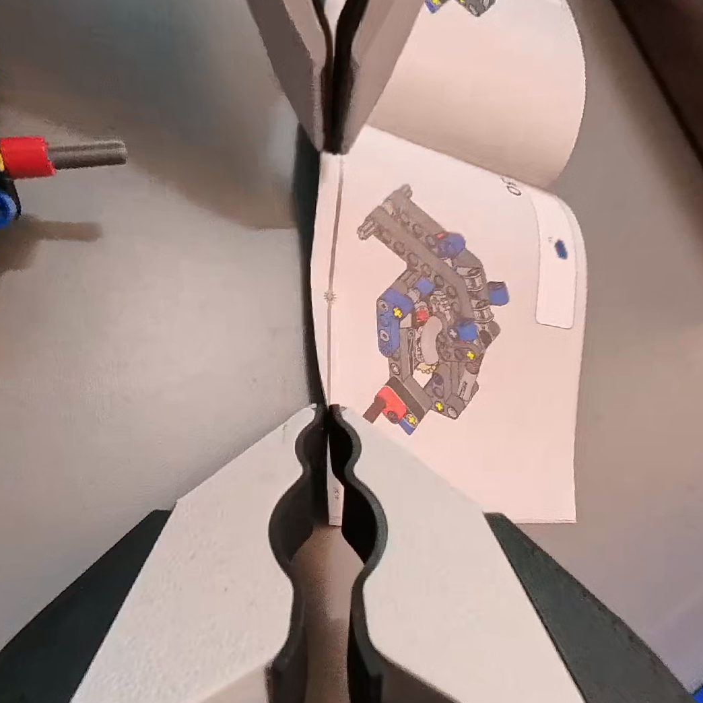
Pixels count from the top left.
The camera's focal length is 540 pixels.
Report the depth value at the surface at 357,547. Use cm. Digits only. 10.4
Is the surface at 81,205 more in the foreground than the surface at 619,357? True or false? True.
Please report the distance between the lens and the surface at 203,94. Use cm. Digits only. 17.4
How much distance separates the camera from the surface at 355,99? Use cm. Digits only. 14.6
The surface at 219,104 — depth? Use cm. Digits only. 17.5
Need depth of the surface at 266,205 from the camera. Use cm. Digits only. 17.2
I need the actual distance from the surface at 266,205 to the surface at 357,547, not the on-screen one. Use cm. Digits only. 10.9
